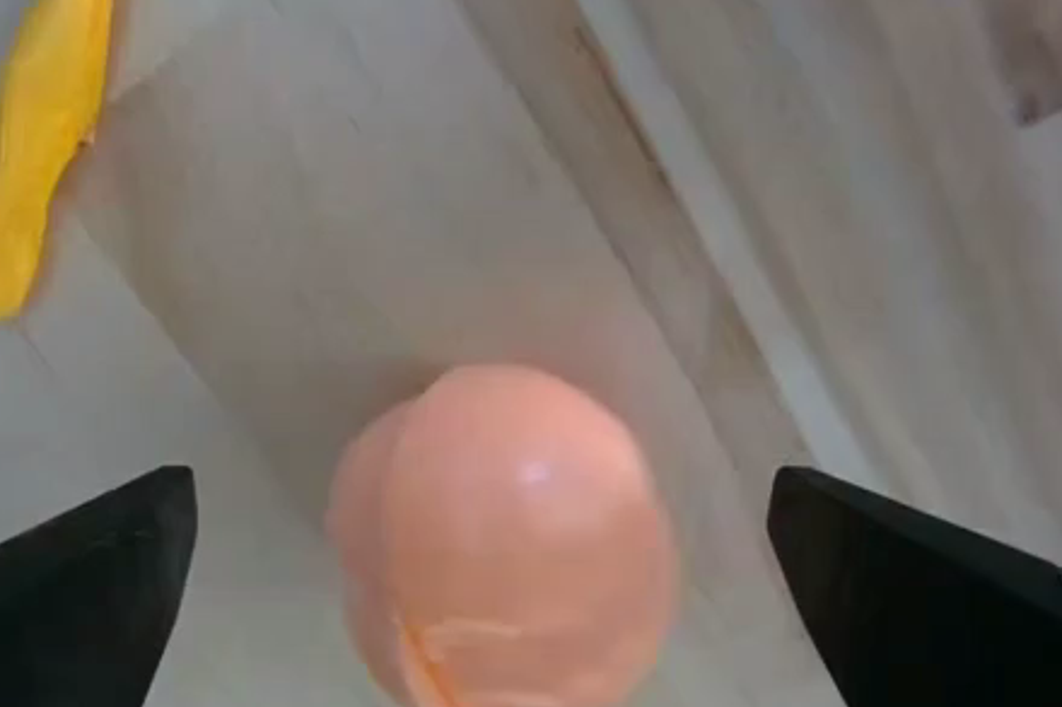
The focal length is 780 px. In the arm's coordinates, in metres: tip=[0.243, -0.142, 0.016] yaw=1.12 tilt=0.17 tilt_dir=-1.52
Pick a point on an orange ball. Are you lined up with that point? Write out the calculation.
Orange ball: pixel (503, 544)
Where the gripper would land: (503, 508)
Gap right in the image ≈ 0.000 m
Gap up in the image ≈ -0.003 m
Image right, in the arm's axes = (cos(yaw), sin(yaw)) = (cos(1.12), sin(1.12)) = (0.436, 0.900)
Image up, in the arm's axes = (-sin(yaw), cos(yaw)) = (-0.900, 0.436)
Move = gap right × image right + gap up × image up = 0.000 × (0.436, 0.900) + (-0.003) × (-0.900, 0.436) = (0.003, -0.001) m
Goal = tip + move = (0.243, -0.142) + (0.003, -0.001) = (0.246, -0.143) m
Distance to move = √(0.003² + (-0.001)²) = 0.003 m
Lined up (within 0.02 m)? 0.003 < 0.02, so yes
